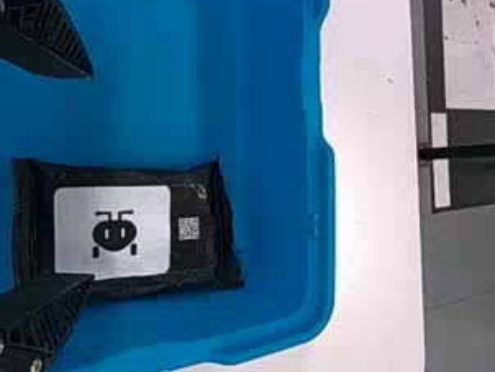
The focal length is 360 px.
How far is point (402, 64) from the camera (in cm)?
35.8
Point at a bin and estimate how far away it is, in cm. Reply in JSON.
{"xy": [200, 94], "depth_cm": 26.1}
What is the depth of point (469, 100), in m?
1.667
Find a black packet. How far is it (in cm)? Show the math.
Location: (133, 226)
Endpoints: (14, 228), (232, 232)
Size in the image = sqrt((232 - 14)**2 + (232 - 228)**2) = 218 px
Real size ~ 13.8 cm
Distance = focal length * real size / size in the image = 360 * 13.8 / 218 = 22.8 cm
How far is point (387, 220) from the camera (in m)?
0.347
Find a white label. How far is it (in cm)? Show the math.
Location: (113, 218)
Endpoints: (56, 233), (169, 233)
Size in the image = 169 - 56 = 113 px
Real size ~ 6.7 cm
Distance = focal length * real size / size in the image = 360 * 6.7 / 113 = 21.3 cm
